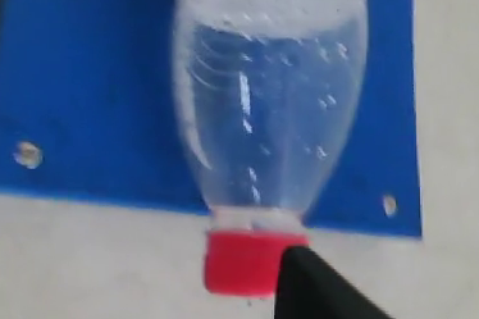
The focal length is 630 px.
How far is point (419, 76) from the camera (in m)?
0.316
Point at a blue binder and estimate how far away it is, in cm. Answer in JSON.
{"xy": [74, 82], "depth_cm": 21.9}
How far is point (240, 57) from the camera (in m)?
0.193
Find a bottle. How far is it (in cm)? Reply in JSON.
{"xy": [270, 42], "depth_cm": 19.2}
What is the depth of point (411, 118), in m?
0.281
